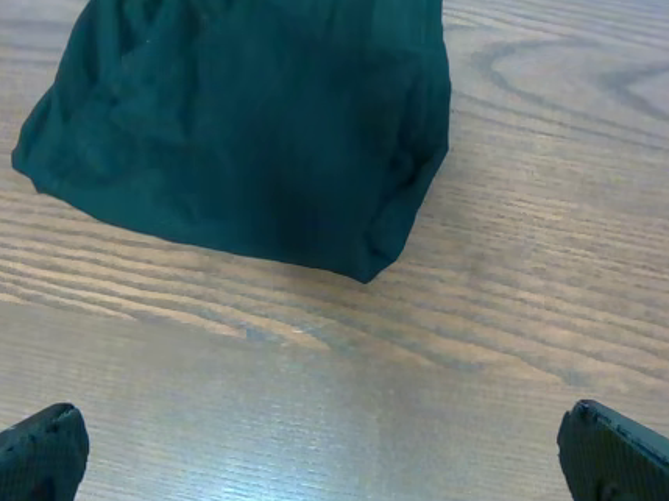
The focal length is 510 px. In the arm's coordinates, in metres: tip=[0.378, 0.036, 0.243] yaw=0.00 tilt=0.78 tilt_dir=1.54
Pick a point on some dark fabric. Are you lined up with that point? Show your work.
Dark fabric: at (236, 127)
Spot straight below the gripper: (308, 423)
Gap right in the image ~ -0.058 m
Gap up in the image ~ 0.204 m
Image right, in the arm's axes = (cos(yaw), sin(yaw)) = (cos(0.00), sin(0.00)) = (1.000, 0.000)
Image up, in the arm's axes = (-sin(yaw), cos(yaw)) = (0.000, 1.000)
Move = gap right * image right + gap up * image up = -0.058 * (1.000, 0.000) + 0.204 * (0.000, 1.000) = (-0.058, 0.204) m
New position = tip + move = (0.378, 0.036) + (-0.058, 0.204) = (0.320, 0.240) m
Length of the move = sqrt((-0.058)**2 + 0.204**2) = 0.212 m
Lined up (within 0.02 m)? 0.212 >= 0.02, so no
